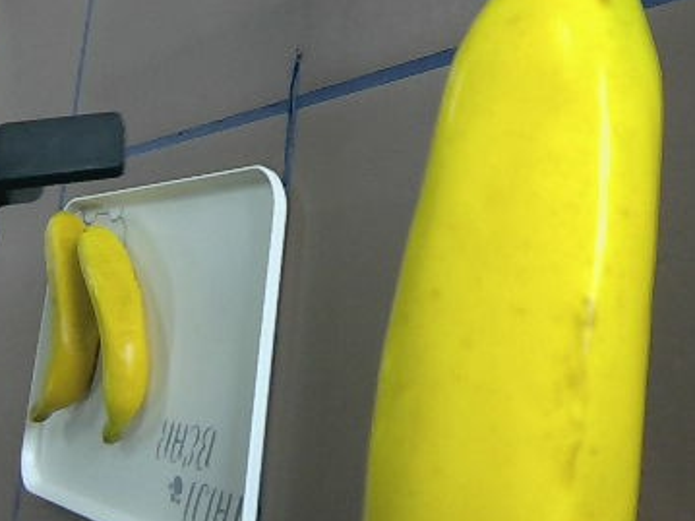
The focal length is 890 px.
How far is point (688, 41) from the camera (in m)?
0.407
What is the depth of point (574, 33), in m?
0.135
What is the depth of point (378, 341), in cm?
52.0
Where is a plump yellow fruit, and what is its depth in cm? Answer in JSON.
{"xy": [510, 413], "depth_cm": 11.4}
